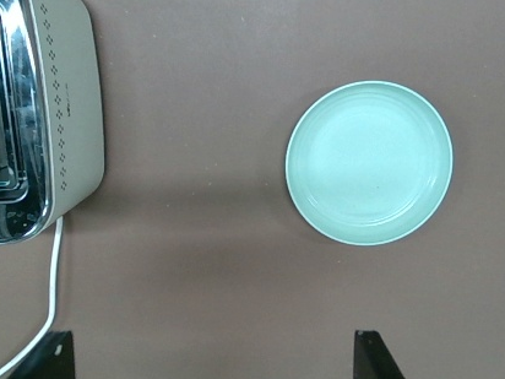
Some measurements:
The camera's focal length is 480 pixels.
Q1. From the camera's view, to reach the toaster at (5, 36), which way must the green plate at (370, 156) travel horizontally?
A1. left

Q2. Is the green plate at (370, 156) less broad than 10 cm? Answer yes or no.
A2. no

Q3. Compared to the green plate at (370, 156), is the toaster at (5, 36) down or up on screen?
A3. up

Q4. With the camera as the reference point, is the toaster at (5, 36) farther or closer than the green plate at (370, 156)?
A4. closer

